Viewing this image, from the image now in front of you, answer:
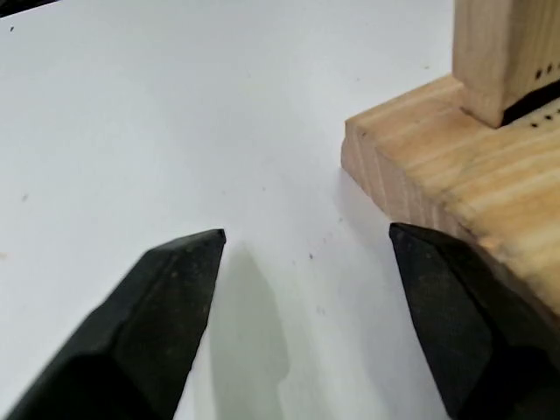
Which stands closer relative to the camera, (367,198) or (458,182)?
(458,182)

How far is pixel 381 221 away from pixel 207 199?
0.261 feet

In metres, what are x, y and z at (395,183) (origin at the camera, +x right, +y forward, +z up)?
(0.039, 0.096, 0.015)

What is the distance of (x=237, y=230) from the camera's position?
116 mm

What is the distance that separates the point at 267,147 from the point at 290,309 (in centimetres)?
8.5

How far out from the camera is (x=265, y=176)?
0.427 feet

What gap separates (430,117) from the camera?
10.1 cm

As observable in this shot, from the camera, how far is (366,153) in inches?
4.22

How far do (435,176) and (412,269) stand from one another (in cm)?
3.2

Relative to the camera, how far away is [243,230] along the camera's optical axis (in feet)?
0.380

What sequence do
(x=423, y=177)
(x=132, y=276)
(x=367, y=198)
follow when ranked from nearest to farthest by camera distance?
1. (x=132, y=276)
2. (x=423, y=177)
3. (x=367, y=198)

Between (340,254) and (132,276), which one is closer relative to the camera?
(132,276)

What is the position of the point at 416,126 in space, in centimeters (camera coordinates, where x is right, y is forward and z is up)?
(4.8, 10.0, 3.7)

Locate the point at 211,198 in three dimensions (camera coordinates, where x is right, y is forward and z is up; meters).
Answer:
(-0.037, 0.126, 0.013)

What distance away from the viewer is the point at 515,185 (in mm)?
76

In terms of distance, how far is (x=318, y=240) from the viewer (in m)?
0.111

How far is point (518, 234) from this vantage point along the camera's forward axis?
7.0 centimetres

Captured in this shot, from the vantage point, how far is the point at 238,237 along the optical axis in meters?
0.114

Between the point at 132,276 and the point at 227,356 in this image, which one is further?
the point at 227,356

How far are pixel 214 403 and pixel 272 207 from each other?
0.249 feet

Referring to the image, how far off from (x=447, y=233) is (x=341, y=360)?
0.052 meters

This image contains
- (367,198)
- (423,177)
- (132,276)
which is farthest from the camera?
(367,198)

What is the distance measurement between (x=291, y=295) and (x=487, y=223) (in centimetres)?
6.6
